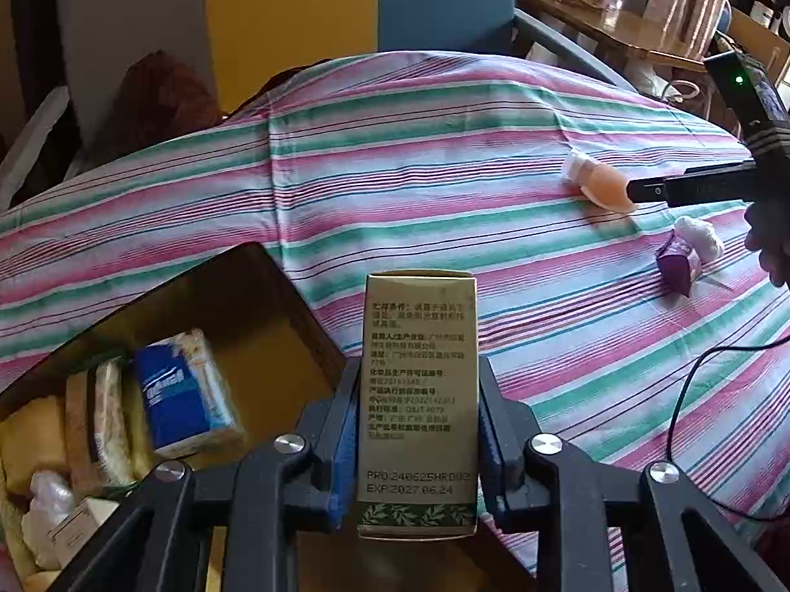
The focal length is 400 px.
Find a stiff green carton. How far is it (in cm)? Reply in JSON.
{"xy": [419, 393], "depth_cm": 9.7}
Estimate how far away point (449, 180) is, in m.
0.394
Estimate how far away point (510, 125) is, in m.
0.449
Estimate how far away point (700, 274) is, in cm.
35.0
